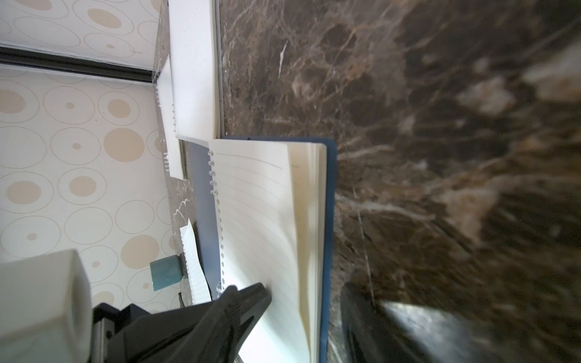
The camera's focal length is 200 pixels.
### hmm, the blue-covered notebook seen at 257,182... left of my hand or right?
left

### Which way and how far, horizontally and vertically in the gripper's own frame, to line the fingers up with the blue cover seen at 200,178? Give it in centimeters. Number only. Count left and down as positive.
13.2, 4.3

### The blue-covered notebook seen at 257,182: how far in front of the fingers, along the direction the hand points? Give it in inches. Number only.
2.8

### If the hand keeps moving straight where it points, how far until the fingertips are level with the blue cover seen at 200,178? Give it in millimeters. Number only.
205

